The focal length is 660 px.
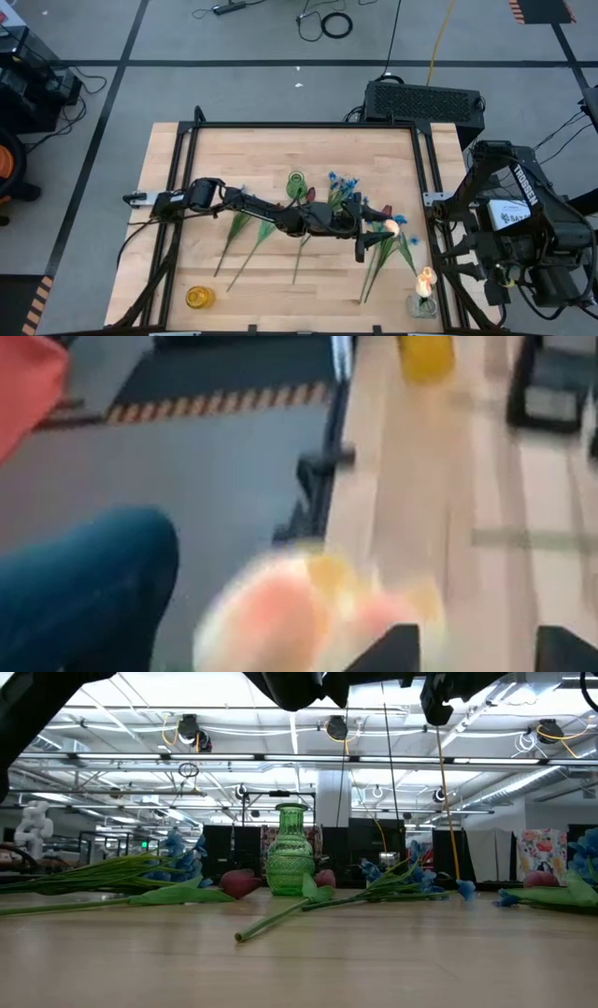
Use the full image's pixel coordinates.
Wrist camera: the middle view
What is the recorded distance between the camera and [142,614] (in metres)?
0.908

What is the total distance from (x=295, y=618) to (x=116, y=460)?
228.1 centimetres

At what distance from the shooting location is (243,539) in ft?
6.174

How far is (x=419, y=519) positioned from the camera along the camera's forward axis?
59.7cm

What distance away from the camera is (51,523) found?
218.3cm

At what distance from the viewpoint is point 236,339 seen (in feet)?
3.011

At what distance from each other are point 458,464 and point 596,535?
0.160 m

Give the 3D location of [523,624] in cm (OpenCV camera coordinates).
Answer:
(17.4, 9.4, 48.4)

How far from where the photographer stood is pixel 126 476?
2257mm

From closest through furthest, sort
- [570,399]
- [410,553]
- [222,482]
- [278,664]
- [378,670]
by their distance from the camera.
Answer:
[378,670] < [278,664] < [570,399] < [410,553] < [222,482]

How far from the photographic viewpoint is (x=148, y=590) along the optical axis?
889 mm

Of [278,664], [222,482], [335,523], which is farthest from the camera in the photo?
[222,482]

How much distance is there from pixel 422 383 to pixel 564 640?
68.3 cm

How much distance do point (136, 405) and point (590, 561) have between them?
2.261 m

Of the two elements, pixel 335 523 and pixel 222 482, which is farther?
pixel 222 482

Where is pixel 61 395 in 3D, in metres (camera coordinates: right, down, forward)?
(-0.896, -0.416, 2.771)

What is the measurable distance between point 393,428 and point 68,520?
1674mm

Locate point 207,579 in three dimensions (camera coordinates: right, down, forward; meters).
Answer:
(-0.232, 0.204, 1.810)

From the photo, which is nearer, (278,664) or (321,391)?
(278,664)

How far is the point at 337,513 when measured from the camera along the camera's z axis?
0.633 meters

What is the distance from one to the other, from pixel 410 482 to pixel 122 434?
1.959m

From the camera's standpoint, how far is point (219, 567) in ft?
6.002

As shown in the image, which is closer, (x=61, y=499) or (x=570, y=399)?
(x=570, y=399)
